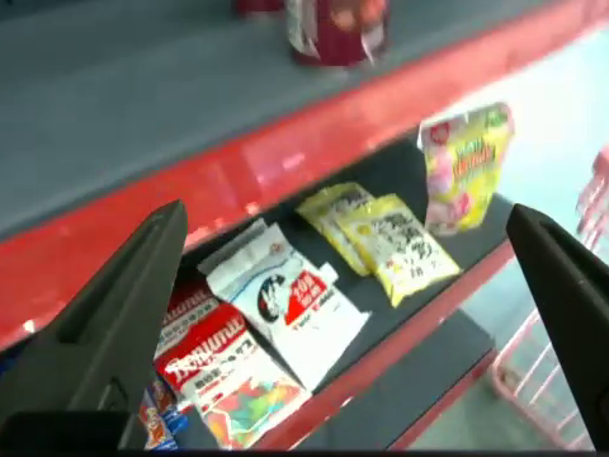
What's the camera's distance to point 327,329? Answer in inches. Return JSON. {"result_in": 22.5}
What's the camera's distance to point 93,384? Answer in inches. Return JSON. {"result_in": 2.9}
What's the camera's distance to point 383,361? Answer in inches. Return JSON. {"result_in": 23.2}
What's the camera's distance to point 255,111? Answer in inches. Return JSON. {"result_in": 9.2}
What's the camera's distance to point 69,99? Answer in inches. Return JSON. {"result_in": 10.3}
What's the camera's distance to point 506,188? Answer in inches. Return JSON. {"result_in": 61.5}
